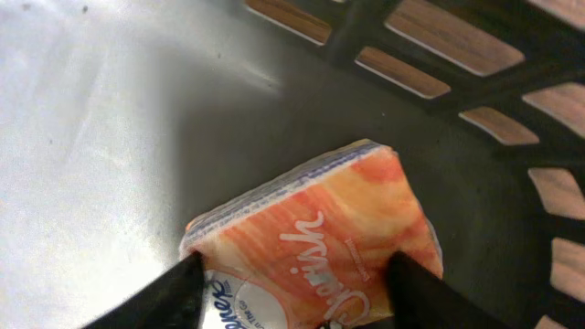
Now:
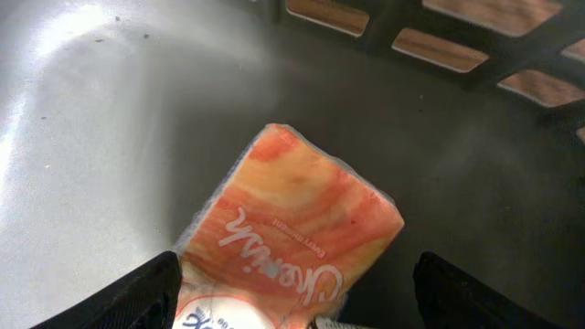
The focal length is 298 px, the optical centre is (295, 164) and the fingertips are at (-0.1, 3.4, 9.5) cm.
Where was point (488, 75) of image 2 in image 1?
[451, 105]
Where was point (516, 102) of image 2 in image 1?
[475, 134]
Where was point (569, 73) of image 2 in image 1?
[525, 117]
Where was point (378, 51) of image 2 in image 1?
[341, 63]
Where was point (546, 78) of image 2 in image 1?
[504, 117]
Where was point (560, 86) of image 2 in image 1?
[516, 126]
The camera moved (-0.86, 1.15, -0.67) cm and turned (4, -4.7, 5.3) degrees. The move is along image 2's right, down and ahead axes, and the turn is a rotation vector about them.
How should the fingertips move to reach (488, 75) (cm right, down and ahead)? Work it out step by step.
Same point in image 1: (451, 105)
Lens distortion: small
Corrected for the turn = (451, 105) rotated by (-4, 4.7, -5.3) degrees = (476, 108)
Disparity in y = 108 - 75 = 33 px
Pixels from centre = 108 - 164 = -56 px
Depth = (focal length * move down - pixels from centre * move ahead) / disparity = (298 * 1.15 - (-56) * (-0.67)) / 33 = (342.7 - 37.52) / 33 = 305.18 / 33 = 9.2 cm
Right of the camera = (x - centre x) * depth / focal length = (488 - 295) * 9.2 / 298 = 6.0 cm
Down from the camera = (y - centre y) * depth / focal length = (75 - 164) * 9.2 / 298 = -2.7 cm
From the fingertips = (right, down, depth) - fingertips = (6.0, -2.7, 9.2) - (-0.1, 3.4, 9.5) = (6.1, -6.1, -0.3) cm
If I closed now, would that point be between the fingertips? no
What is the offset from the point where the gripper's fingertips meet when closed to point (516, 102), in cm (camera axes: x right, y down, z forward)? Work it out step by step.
Same point in image 1: (475, 134)
Lens distortion: small
Corrected for the turn = (475, 134) rotated by (-4, 4.7, -5.3) degrees = (506, 135)
Disparity in y = 135 - 102 = 33 px
Pixels from centre = 135 - 164 = -29 px
Depth = (focal length * move down - pixels from centre * move ahead) / disparity = (298 * 1.15 - (-29) * (-0.67)) / 33 = (342.7 - 19.43) / 33 = 323.27 / 33 = 9.8 cm
Right of the camera = (x - centre x) * depth / focal length = (516 - 295) * 9.8 / 298 = 7.3 cm
Down from the camera = (y - centre y) * depth / focal length = (102 - 164) * 9.8 / 298 = -2.0 cm
From the fingertips = (right, down, depth) - fingertips = (7.3, -2.0, 9.8) - (-0.1, 3.4, 9.5) = (7.4, -5.4, 0.3) cm
If I closed now, would that point be between the fingertips? no
